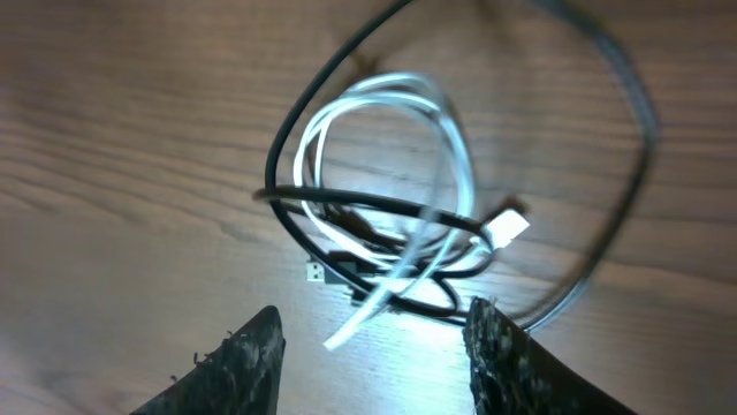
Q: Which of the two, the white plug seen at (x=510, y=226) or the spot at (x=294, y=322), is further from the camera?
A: The spot at (x=294, y=322)
